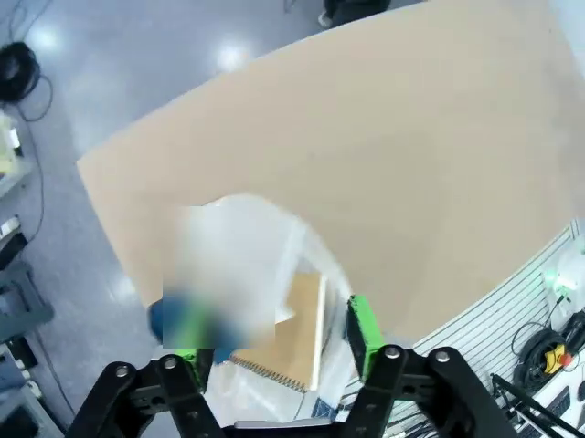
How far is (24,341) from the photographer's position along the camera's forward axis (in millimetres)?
1442

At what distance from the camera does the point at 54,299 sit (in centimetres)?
142.7

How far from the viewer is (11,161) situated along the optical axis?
121.2 cm

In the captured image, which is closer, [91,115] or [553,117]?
[553,117]

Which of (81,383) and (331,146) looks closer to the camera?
(331,146)

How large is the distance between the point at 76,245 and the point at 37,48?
3.751 feet

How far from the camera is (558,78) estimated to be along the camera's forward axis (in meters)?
0.573

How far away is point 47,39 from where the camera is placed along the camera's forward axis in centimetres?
125.3

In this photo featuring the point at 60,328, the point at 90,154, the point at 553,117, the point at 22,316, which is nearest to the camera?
the point at 90,154

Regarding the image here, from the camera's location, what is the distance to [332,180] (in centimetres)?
55.0

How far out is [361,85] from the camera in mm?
535

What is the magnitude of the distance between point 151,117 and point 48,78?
56.16 inches

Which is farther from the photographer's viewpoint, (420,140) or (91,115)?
(91,115)

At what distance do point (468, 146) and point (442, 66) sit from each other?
164mm

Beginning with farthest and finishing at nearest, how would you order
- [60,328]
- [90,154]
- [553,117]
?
[60,328] > [553,117] > [90,154]

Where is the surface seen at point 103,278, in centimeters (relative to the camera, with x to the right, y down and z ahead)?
(-92.0, 26.9, 142.9)

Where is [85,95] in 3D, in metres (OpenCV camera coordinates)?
(-1.011, -0.630, 1.319)

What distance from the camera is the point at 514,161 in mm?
582

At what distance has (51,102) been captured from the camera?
1.307 m

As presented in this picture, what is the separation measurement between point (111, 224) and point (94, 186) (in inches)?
2.99

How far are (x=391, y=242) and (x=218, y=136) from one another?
0.349 metres

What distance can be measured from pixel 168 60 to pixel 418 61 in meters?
1.223

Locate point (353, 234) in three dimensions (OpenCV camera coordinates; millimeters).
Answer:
(105, 19, 563)
